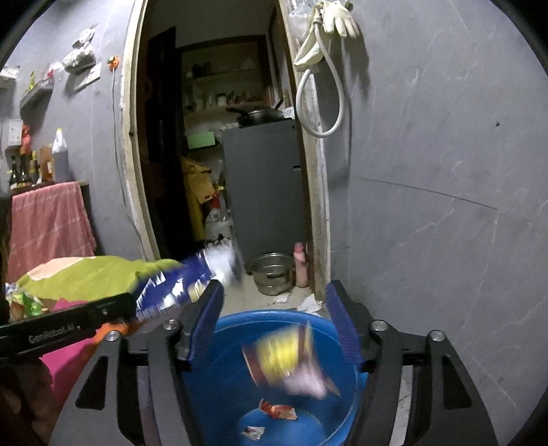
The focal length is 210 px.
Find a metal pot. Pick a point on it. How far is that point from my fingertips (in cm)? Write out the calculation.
Where the fingertips would meet: pixel (273, 287), depth ~ 12.9 cm
Metal pot: pixel (274, 271), depth ~ 104.3 cm
Forward = object depth - fingertip depth = 104.3 - 12.9 = 91.4 cm
Right of the fingertips ~ 1.2 cm
Down from the fingertips ~ 17.7 cm
Distance = sqrt(forward**2 + right**2 + down**2) = sqrt(91.4**2 + 1.2**2 + 17.7**2) = 93.1 cm
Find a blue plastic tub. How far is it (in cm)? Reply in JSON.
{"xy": [240, 323], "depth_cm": 32.4}
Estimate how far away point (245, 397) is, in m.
0.334
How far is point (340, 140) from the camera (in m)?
0.724
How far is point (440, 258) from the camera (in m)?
0.358
